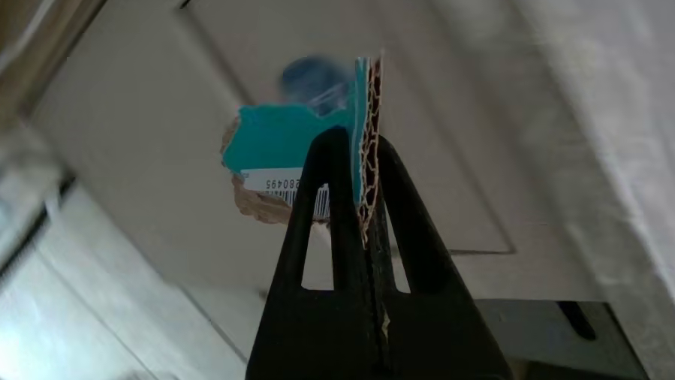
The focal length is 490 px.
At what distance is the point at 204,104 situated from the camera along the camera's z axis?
0.44m

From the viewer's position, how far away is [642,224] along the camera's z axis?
267 millimetres

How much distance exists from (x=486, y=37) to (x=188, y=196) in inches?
18.02

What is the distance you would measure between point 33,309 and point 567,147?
0.86 meters

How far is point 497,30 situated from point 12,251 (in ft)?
2.77

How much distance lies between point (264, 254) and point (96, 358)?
1.544 feet

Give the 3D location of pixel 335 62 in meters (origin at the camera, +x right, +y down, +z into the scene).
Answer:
(-0.002, -0.085, 0.320)

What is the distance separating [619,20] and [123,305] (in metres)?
0.87

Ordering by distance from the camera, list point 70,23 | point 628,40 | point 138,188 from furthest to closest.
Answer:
point 138,188 > point 70,23 > point 628,40

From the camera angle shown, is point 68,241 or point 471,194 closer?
point 471,194

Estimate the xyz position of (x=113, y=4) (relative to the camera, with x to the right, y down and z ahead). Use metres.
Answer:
(-0.191, -0.157, 0.395)

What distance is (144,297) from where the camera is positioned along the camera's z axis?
0.90m

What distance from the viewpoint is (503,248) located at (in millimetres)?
367

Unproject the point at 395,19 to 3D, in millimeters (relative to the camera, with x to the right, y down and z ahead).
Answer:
(31, -95, 269)

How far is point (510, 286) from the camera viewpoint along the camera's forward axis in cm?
39.6

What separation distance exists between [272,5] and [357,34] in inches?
2.62

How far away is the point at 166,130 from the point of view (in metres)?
0.51

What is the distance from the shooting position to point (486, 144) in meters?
0.28

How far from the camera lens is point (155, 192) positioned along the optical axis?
65.2 cm

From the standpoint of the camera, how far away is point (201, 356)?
96.6 cm

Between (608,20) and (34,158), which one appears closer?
(608,20)

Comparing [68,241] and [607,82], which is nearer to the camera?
[607,82]

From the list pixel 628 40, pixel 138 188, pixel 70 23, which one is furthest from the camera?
pixel 138 188
